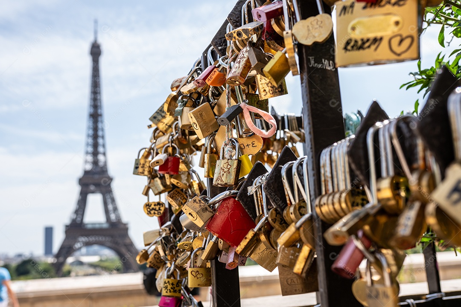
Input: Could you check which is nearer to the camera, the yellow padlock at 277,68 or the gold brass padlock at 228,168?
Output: yellow padlock
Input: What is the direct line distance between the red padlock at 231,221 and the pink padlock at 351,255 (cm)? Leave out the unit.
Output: 27.8
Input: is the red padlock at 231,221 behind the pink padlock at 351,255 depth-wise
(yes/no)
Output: yes
